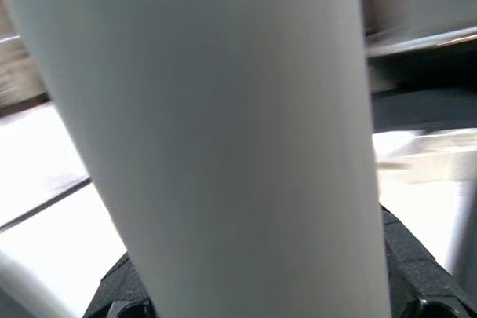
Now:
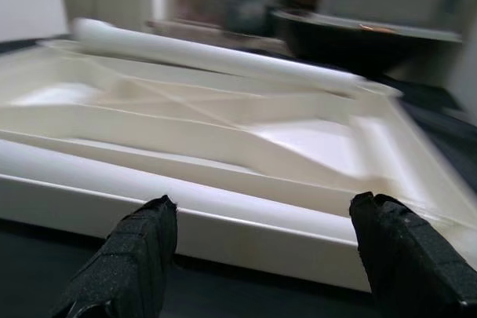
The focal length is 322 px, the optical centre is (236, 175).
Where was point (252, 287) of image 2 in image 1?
out of view
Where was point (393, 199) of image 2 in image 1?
on the gripper
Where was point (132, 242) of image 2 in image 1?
on the gripper
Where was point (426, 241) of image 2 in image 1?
on the gripper
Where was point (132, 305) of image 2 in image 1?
on the gripper
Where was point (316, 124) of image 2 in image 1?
hidden
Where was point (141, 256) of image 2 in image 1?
on the gripper
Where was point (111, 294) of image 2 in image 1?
on the gripper
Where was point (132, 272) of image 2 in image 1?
on the gripper
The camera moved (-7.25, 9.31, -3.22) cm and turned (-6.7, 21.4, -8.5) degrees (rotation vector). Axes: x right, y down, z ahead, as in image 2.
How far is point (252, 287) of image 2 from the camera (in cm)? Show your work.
In image 1: out of view, so can't triangulate
Depth ≈ 18.0 cm
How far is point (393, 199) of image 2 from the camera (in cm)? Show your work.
In image 1: it moves with the camera, so can't triangulate
Depth ≈ 8.8 cm
